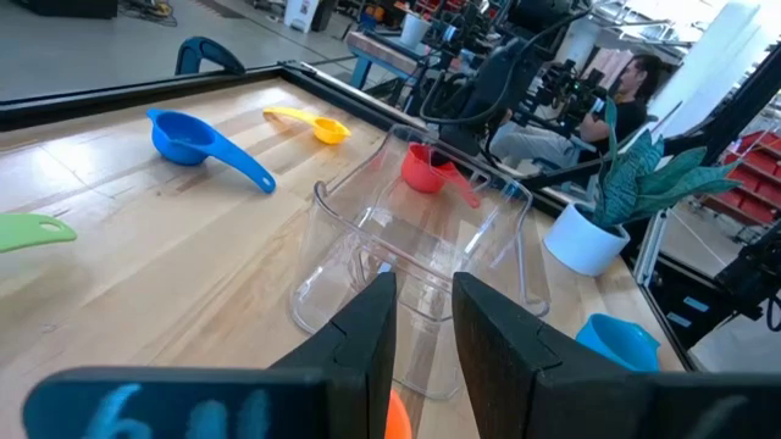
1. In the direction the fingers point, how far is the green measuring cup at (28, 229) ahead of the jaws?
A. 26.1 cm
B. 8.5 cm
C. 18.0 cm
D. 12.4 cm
D
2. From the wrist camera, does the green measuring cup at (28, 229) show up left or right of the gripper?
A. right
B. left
B
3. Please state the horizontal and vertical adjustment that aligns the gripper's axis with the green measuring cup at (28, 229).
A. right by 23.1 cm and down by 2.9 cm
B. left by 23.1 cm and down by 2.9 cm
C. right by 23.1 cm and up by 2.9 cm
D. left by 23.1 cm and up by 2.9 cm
B
